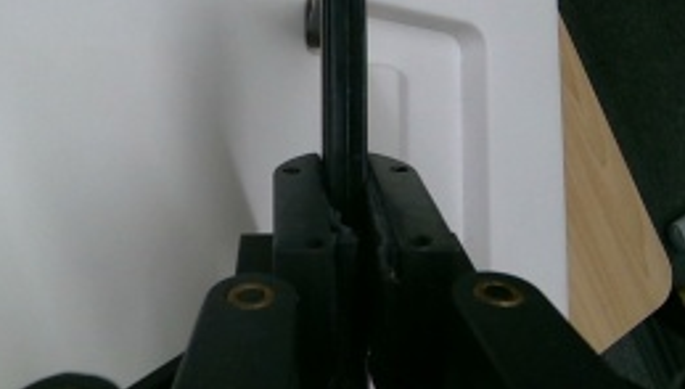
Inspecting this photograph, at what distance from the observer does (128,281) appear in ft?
0.517

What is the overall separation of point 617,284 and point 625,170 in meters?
0.082

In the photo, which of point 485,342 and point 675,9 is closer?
point 485,342

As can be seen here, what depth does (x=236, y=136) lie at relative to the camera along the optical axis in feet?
0.581

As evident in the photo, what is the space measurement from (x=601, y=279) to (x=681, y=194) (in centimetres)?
111.8

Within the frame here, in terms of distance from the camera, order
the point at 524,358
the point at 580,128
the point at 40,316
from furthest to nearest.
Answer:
the point at 580,128, the point at 40,316, the point at 524,358

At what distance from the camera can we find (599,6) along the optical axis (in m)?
1.311

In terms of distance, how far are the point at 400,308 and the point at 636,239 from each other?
401 millimetres

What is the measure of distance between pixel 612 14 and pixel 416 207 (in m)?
1.434

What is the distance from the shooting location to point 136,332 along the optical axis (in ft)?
0.518

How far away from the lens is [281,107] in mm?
185

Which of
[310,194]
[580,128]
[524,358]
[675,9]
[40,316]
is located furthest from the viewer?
[675,9]

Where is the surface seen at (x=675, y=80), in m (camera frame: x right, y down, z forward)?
(0.777, -0.269, 1.400)

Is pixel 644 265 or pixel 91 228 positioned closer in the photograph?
pixel 91 228

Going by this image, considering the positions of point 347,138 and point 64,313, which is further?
point 64,313

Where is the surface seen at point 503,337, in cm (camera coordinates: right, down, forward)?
(1.8, 1.6, 6.7)

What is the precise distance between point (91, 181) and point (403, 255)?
0.108m

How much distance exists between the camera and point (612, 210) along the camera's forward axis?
0.420 m

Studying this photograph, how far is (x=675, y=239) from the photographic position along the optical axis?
1.333m

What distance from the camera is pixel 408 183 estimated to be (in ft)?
0.317

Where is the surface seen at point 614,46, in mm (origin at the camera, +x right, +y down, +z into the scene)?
(605, -333, 1319)

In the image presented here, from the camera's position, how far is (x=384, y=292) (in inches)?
3.15
